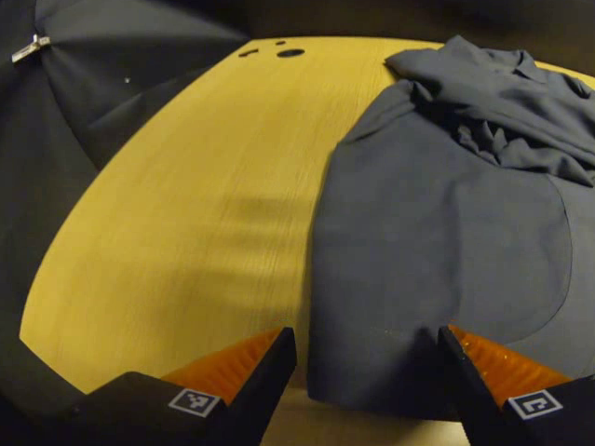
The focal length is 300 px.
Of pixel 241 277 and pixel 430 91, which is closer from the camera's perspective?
pixel 241 277

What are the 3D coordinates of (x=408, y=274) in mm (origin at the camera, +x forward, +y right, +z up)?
(167, 65, -36)

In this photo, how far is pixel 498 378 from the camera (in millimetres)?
75

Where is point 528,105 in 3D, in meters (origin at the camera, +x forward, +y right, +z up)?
(0.217, 0.234, 0.139)

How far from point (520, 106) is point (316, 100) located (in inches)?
9.31

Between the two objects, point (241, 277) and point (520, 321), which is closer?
point (520, 321)

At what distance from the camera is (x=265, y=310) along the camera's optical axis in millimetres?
175

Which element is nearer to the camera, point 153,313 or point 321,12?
point 153,313

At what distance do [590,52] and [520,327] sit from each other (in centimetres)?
75.9

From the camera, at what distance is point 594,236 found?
0.475 ft

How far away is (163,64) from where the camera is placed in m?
0.555

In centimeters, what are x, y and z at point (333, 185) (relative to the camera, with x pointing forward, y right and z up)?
(22.2, 2.7, 3.2)

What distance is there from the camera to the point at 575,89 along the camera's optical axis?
0.290m

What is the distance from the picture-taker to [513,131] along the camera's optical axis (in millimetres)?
207

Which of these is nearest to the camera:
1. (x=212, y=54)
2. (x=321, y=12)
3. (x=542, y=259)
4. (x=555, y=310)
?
(x=555, y=310)

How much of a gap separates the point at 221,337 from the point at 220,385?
78 mm

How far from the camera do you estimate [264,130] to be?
301mm

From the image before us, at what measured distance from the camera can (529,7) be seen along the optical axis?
0.296 metres

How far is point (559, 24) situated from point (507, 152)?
52.8 centimetres

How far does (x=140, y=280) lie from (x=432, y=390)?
0.677ft

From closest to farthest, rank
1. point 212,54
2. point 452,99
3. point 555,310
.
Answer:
point 555,310 → point 452,99 → point 212,54

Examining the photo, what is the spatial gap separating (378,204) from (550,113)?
222mm

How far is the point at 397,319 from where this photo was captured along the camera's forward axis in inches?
5.92
